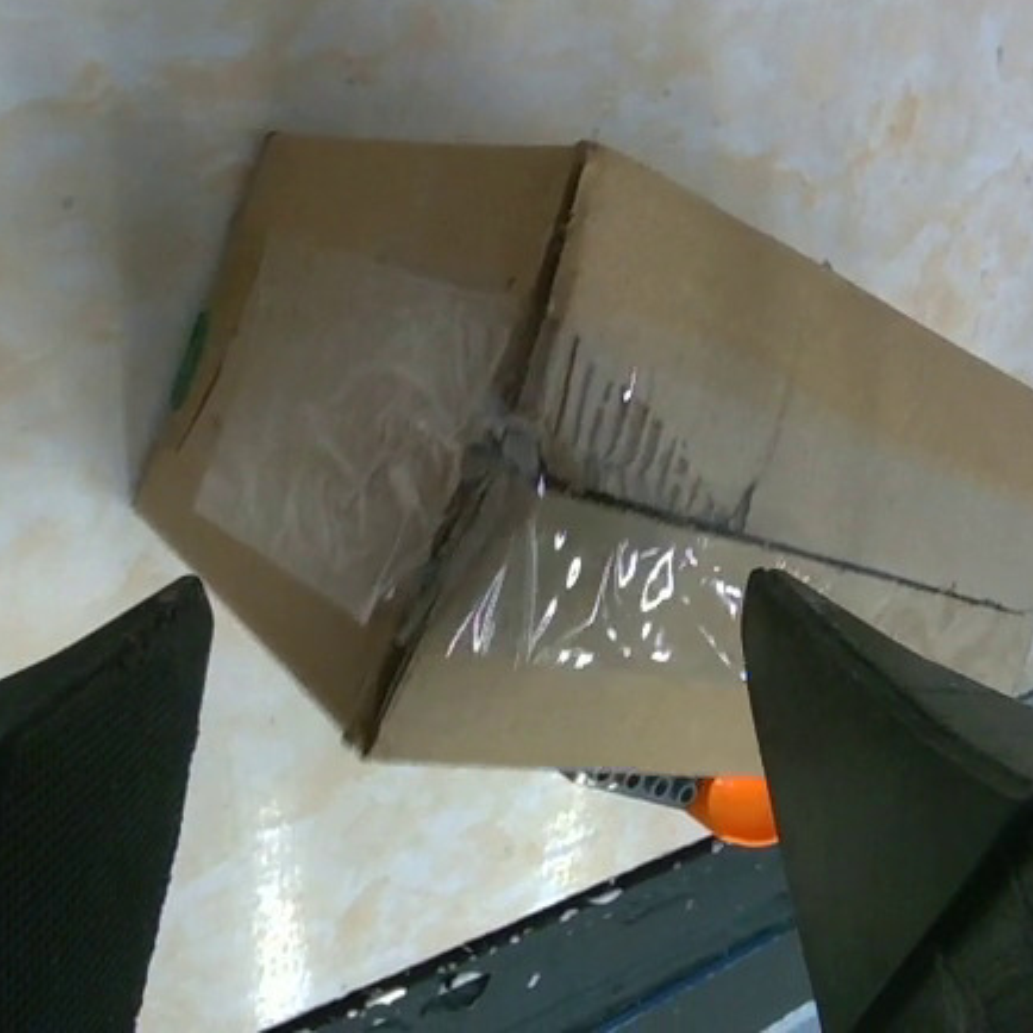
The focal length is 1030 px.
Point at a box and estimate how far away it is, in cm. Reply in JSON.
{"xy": [546, 408], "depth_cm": 14.2}
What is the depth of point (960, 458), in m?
0.206
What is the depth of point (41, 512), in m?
0.231
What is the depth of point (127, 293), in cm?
22.8
